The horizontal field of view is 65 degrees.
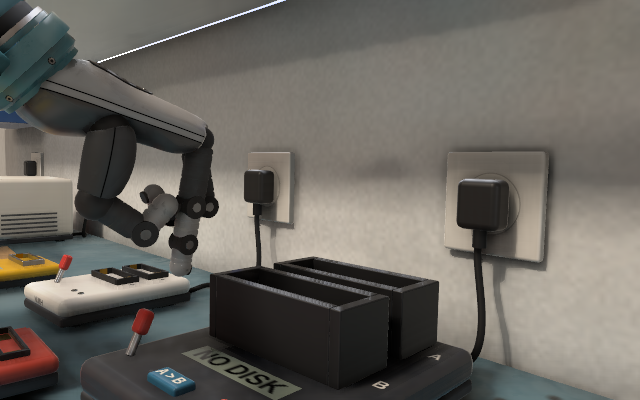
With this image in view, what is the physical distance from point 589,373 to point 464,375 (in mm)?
105

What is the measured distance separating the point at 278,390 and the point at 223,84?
503 millimetres

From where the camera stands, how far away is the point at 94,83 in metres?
0.283

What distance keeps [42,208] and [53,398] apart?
0.682 m

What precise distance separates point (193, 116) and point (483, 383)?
11.10 inches

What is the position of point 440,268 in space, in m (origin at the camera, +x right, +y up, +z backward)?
(0.108, -0.062, -0.451)

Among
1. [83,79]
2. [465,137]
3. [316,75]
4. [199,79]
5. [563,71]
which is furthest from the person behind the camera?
[199,79]

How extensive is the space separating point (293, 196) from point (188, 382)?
33.5 cm

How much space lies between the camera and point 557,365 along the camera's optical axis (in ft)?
1.248

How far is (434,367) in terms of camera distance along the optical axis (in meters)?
0.313

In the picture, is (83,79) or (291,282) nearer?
(83,79)

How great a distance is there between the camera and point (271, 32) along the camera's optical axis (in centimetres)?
61.1

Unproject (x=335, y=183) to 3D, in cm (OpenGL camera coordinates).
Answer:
(1.7, 1.8, -54.2)

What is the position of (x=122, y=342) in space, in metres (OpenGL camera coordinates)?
(-0.172, -0.124, -0.437)

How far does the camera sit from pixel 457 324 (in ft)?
1.446

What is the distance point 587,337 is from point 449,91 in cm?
22.4

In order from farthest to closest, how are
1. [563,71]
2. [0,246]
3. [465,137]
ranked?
[0,246] → [465,137] → [563,71]

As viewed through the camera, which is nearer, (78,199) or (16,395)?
(78,199)

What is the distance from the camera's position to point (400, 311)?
0.317m

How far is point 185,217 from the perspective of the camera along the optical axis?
33.1 cm

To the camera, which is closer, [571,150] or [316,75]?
[571,150]

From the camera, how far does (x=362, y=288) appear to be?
1.106 ft

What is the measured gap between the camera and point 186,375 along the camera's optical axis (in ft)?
0.954
